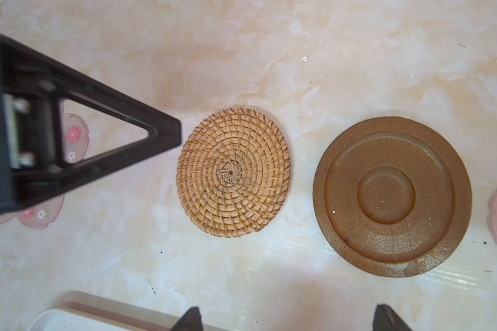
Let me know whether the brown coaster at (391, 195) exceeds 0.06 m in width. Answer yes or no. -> Yes.
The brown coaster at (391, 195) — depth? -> Depth: 0.186 m.
